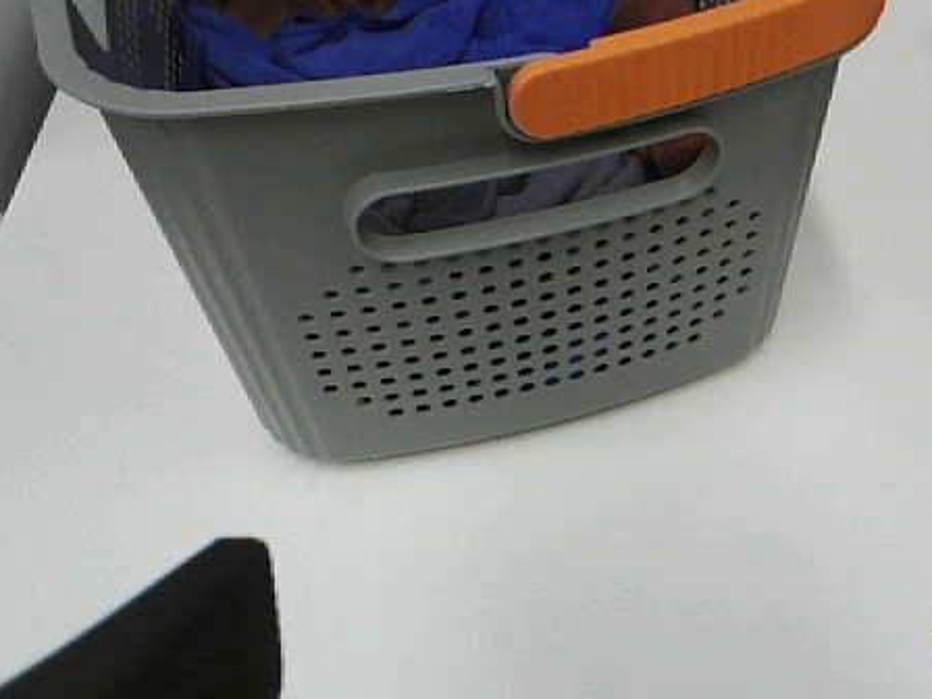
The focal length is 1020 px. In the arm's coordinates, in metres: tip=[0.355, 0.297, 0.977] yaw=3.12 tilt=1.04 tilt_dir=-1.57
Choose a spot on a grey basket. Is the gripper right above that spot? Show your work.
Grey basket: at (529, 279)
Where the gripper would land: below the picture
Error right in the picture ≈ -0.030 m
Error up in the picture ≈ 0.187 m
Picture right, in the arm's axes = (cos(yaw), sin(yaw)) = (cos(3.12), sin(3.12)) = (-1.000, 0.022)
Picture up, in the arm's axes = (-sin(yaw), cos(yaw)) = (-0.022, -1.000)
Move = error right * picture right + error up * picture up = -0.030 * (-1.000, 0.022) + 0.187 * (-0.022, -1.000) = (0.026, -0.188) m
Target = tip + move = (0.355, 0.297) + (0.026, -0.188) = (0.381, 0.109) m
Length of the move = sqrt(0.026^2 + (-0.188)^2) = 0.190 m
Lined up (within 0.02 m)? 0.190 >= 0.02, so no
